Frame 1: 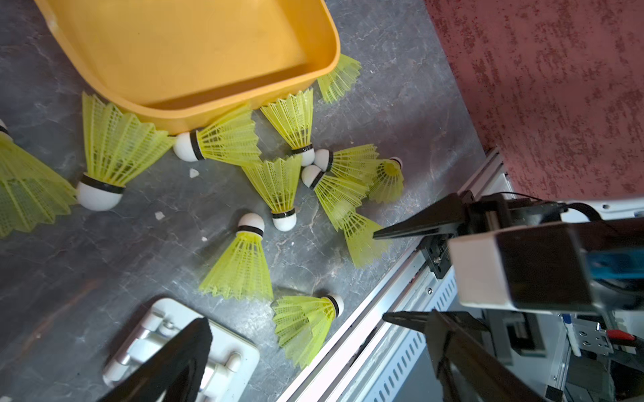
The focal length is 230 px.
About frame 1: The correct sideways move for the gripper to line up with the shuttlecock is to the left.
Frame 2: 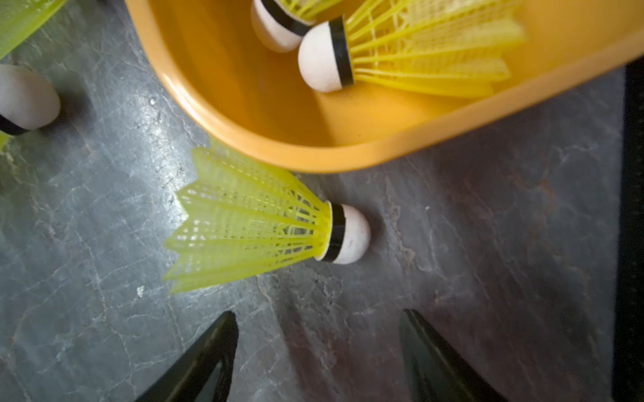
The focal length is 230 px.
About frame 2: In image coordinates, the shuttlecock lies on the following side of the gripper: right.
